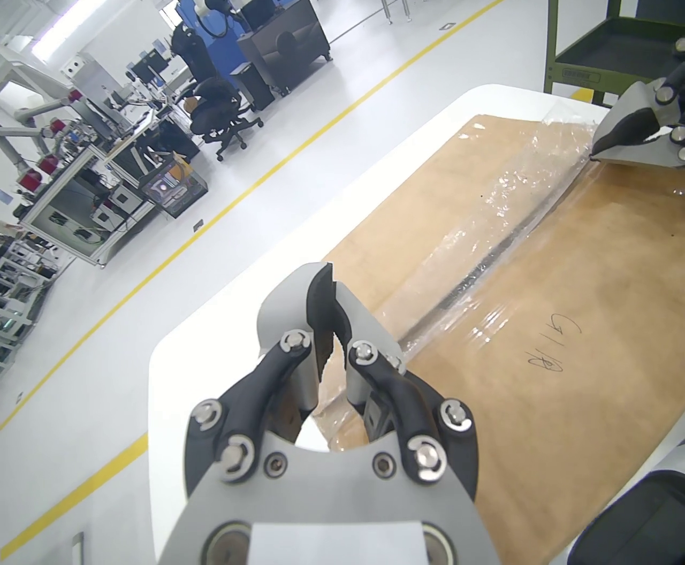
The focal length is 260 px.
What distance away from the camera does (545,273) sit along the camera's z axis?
0.159 metres

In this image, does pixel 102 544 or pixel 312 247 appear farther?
pixel 102 544

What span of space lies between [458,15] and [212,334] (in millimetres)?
3556

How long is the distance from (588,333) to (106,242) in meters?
3.738

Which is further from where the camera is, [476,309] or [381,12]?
[381,12]

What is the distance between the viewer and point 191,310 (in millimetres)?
1665

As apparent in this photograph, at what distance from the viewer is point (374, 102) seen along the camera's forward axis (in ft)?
6.656

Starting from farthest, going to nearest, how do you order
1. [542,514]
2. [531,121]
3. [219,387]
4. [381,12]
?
[381,12]
[219,387]
[531,121]
[542,514]

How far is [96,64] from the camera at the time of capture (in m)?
4.260

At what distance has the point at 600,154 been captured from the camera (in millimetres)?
167

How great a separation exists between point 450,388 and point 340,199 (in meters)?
0.469

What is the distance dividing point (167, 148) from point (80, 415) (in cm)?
327.5

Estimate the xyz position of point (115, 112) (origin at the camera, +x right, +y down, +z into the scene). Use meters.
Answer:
(-2.452, -1.942, 2.667)

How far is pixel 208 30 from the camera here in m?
2.819

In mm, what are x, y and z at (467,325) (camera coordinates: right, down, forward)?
(88, 26, 165)

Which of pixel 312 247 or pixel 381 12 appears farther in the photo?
pixel 381 12

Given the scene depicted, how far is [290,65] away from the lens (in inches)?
113.62

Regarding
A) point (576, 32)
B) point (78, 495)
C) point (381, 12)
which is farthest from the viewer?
point (381, 12)

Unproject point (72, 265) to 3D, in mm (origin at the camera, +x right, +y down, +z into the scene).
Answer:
(-3882, -288, 3567)

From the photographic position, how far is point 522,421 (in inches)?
5.08

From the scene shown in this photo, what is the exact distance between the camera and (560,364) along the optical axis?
0.133 m

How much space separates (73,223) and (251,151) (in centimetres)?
208.8

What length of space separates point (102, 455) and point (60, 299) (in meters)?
2.895
